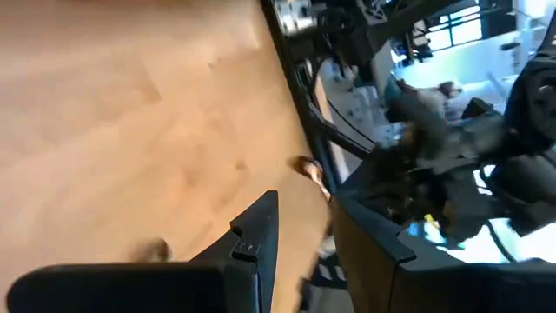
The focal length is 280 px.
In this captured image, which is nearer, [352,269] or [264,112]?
[352,269]

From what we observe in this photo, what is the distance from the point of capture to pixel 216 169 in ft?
1.07

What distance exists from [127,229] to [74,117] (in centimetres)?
9.5

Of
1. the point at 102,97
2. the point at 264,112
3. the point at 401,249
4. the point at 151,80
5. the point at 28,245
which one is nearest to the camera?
the point at 401,249

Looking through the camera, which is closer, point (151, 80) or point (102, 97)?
point (102, 97)

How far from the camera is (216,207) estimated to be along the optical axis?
0.32m

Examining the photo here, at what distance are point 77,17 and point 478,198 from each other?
1.255 ft

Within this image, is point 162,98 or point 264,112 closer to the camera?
point 162,98

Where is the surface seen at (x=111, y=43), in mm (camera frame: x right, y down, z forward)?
(-141, -97, 233)

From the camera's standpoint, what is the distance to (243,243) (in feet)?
0.22

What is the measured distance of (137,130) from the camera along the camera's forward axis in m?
0.25

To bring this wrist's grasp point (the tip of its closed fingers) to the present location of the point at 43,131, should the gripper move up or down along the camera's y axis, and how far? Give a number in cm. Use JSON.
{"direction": "up", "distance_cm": 3.7}

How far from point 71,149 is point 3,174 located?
0.132 feet

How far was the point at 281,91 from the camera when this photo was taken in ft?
1.59

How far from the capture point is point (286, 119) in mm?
488

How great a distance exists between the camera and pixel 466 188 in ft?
0.91

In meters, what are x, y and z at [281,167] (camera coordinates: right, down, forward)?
(0.001, 0.013, 0.455)

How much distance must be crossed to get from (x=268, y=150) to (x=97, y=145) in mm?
247

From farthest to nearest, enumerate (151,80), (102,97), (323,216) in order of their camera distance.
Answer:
(323,216), (151,80), (102,97)

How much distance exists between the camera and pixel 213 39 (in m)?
0.35

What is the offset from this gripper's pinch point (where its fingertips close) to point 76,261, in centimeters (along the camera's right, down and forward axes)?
(-15.2, 5.2, 8.5)

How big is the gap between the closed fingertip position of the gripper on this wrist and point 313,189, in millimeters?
450

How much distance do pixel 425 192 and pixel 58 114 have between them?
1.072 feet

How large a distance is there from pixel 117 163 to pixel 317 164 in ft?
1.30

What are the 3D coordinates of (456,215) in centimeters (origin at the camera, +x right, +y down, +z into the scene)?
(16.8, 5.3, 26.6)

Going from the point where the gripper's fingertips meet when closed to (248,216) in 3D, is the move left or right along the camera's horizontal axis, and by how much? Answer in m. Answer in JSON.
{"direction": "left", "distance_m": 0.020}

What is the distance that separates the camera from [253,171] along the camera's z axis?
38.9 cm
